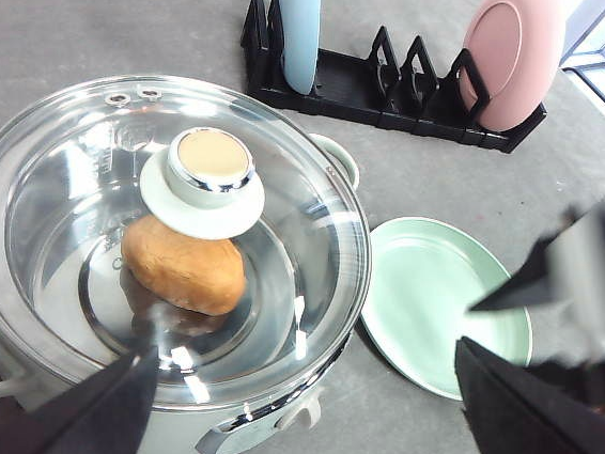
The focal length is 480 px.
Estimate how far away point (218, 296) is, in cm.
34.5
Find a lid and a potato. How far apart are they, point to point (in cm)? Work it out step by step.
Lid: at (51, 199), depth ~ 33.1 cm
Potato: at (195, 274), depth ~ 33.4 cm
Gap across the image ~ 10.9 cm
Depth gap = 33.4 - 33.1 = 0.3 cm
Straight-line distance = sqrt(gap across the image**2 + depth gap**2) = sqrt(10.9**2 + 0.3**2) = 10.9 cm
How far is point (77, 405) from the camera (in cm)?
9.2
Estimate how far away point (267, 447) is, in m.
0.384
